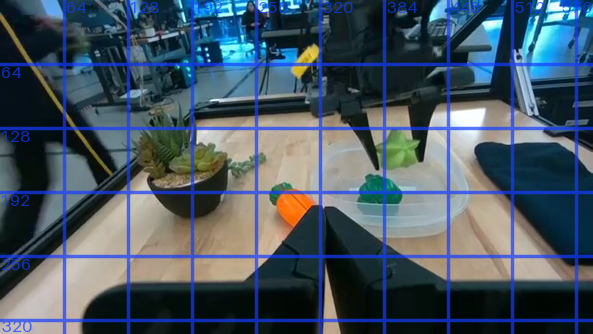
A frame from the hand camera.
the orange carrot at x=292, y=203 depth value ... 34.4 centimetres
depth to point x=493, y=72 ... 67.0 centimetres
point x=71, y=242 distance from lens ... 37.5 centimetres
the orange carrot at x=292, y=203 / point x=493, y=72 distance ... 60.9 centimetres
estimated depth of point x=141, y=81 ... 425.5 centimetres
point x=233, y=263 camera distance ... 31.7 centimetres
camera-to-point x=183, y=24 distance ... 442.2 centimetres
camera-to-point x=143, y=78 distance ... 433.0 centimetres
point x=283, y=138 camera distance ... 60.2 centimetres
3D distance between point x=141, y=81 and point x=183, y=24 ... 105.6 centimetres
